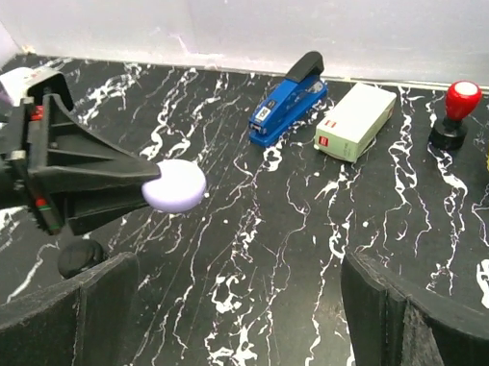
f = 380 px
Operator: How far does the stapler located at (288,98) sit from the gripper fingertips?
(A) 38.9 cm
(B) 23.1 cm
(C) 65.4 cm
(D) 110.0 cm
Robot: (A)
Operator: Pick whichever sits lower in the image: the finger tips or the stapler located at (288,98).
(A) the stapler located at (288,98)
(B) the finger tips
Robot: (B)
